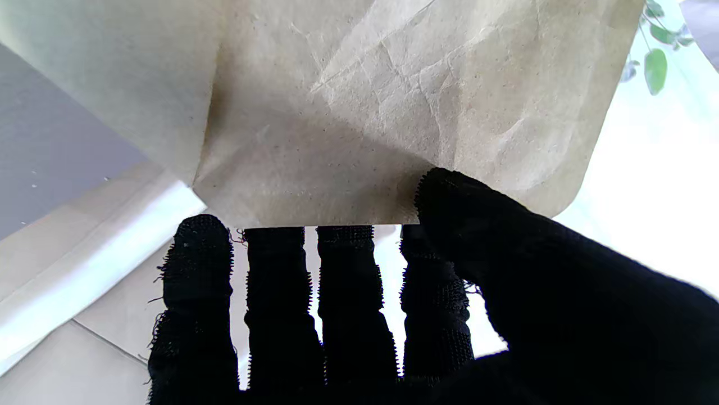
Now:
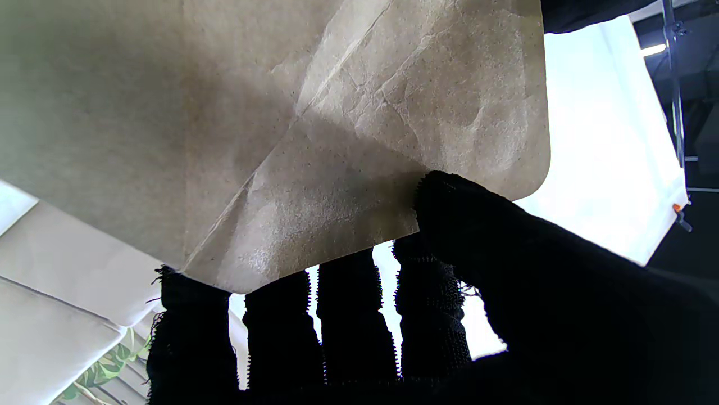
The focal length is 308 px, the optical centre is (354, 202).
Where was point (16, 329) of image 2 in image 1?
[101, 390]
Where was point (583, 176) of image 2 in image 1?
[692, 250]
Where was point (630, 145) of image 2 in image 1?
out of view
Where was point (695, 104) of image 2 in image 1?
out of view
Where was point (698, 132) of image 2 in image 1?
out of view
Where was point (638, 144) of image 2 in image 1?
out of view
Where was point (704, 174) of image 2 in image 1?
out of view
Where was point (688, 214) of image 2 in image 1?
out of view
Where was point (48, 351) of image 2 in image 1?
out of view
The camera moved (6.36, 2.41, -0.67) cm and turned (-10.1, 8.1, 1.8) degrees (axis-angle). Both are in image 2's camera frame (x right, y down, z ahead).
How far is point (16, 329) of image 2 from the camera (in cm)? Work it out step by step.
Same point in image 1: (101, 390)
Lens distortion: too large to triangulate
Depth ≈ 40.7 cm
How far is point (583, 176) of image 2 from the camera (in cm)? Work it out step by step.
Same point in image 1: (692, 250)
Lens distortion: too large to triangulate
Depth ≈ 76.4 cm
